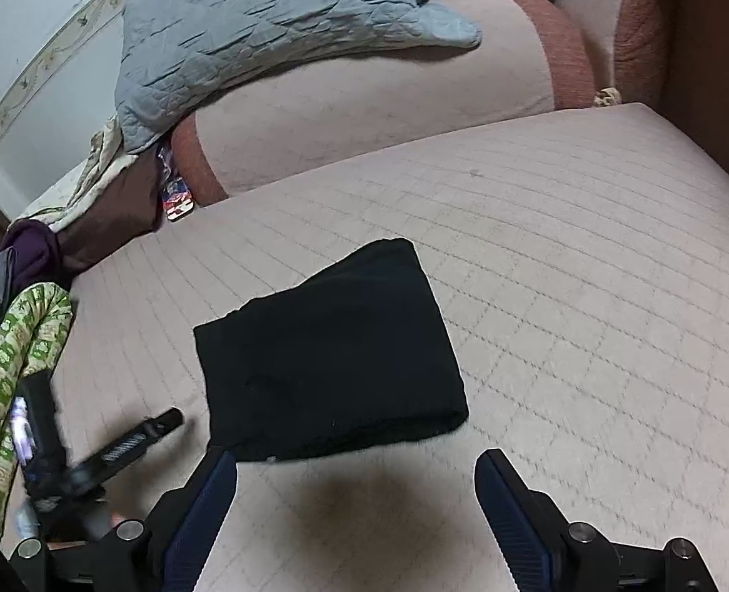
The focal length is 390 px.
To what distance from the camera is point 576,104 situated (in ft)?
1.783

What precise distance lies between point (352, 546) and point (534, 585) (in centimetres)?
20.1

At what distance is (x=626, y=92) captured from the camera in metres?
0.510

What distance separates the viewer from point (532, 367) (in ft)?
0.901

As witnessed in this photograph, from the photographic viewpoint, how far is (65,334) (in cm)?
55.8

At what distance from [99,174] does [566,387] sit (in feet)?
2.727

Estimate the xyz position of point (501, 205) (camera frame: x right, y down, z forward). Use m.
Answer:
(0.153, -0.106, 0.410)

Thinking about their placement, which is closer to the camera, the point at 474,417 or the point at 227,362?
the point at 474,417

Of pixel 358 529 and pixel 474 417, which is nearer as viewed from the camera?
pixel 358 529

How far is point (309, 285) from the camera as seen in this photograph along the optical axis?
341 millimetres

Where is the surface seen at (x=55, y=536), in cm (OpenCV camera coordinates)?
(-20.1, 14.6, 15.0)

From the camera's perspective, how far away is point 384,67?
547 millimetres

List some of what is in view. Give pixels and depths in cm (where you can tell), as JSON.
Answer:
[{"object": "grey quilt", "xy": [268, 19]}, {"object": "pink quilted mattress", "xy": [579, 307], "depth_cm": 29.4}, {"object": "black pants", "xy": [334, 352], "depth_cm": 27.8}]

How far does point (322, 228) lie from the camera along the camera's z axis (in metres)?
0.486

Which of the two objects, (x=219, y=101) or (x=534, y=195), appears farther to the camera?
(x=219, y=101)

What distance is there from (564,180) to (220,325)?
1.369ft

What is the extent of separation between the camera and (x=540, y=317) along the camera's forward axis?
301 mm

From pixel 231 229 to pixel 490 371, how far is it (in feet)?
1.476
